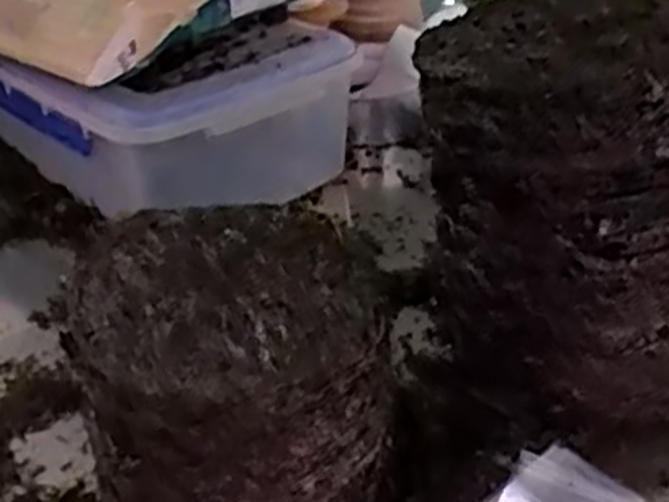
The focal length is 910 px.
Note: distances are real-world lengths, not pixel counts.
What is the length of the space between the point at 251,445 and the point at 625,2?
381 millimetres

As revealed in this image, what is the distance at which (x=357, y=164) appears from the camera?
1054mm

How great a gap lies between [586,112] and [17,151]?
68.7 centimetres

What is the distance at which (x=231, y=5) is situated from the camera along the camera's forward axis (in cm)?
86.5

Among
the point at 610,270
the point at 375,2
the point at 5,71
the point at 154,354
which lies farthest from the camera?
the point at 375,2

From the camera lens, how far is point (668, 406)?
0.659m

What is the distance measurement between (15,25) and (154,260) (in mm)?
399

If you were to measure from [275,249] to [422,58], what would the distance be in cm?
15.8

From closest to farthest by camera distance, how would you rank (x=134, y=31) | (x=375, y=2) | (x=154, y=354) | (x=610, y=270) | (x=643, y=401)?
(x=154, y=354)
(x=610, y=270)
(x=643, y=401)
(x=134, y=31)
(x=375, y=2)

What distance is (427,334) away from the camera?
761 mm

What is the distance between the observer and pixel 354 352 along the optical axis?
528 millimetres

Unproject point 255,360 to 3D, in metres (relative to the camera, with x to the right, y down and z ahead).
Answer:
(-0.044, 0.062, 0.516)

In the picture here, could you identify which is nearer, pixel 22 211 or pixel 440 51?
pixel 440 51

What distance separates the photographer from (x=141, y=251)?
59.7cm

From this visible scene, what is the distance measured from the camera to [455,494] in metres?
0.588

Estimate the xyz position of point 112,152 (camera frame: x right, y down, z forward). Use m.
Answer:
(-0.204, -0.090, 0.834)

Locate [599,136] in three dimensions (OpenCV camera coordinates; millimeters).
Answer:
(151, -65, 523)

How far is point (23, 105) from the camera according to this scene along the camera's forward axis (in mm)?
925

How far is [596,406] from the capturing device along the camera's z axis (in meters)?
0.642

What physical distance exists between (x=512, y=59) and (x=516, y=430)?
0.845 ft

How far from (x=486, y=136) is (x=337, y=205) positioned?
0.469 meters

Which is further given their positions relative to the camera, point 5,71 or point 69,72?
point 5,71
